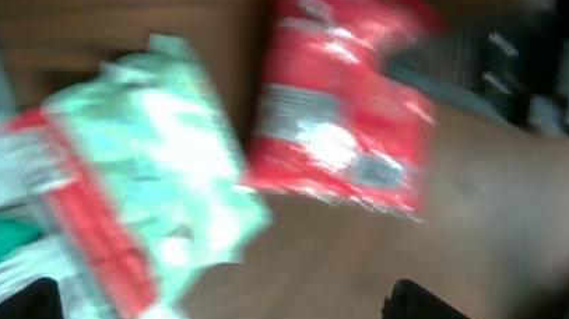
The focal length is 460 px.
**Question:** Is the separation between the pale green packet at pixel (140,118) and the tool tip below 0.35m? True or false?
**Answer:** True

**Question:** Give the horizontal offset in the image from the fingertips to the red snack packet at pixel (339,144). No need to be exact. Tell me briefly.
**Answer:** Approximately 0.08m to the right.

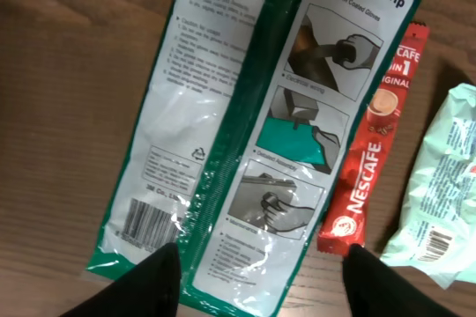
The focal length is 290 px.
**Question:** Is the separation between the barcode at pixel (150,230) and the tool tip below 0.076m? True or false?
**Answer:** False

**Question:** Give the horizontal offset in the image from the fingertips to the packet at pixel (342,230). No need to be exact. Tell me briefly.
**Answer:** Approximately 0.05m to the right.

